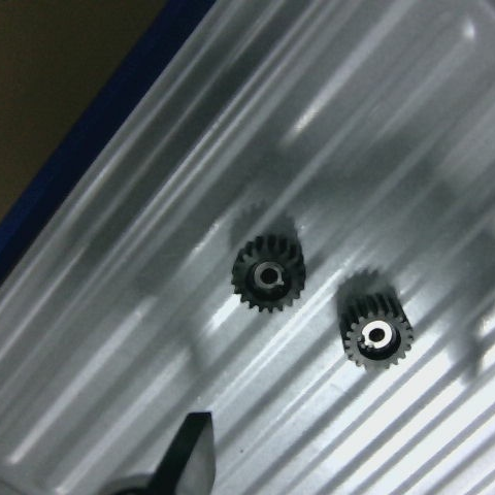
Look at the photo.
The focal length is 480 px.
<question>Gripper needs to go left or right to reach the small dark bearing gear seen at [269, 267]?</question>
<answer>left</answer>
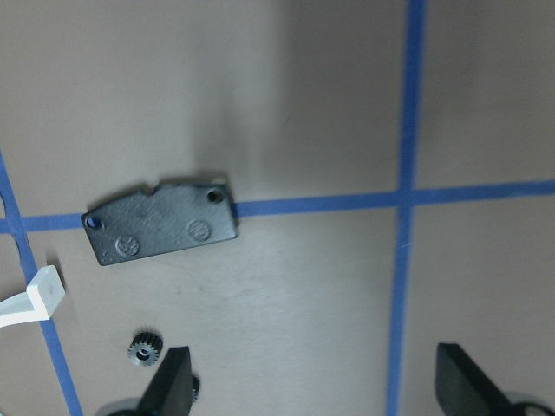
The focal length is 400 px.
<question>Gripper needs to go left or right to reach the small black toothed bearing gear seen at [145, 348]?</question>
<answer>left</answer>
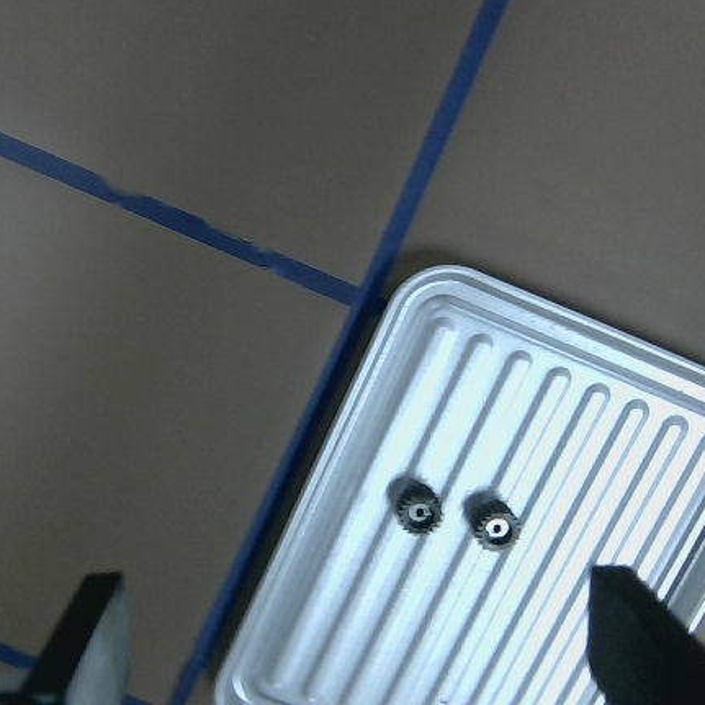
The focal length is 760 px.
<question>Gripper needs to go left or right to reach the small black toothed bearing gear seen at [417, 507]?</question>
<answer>right</answer>
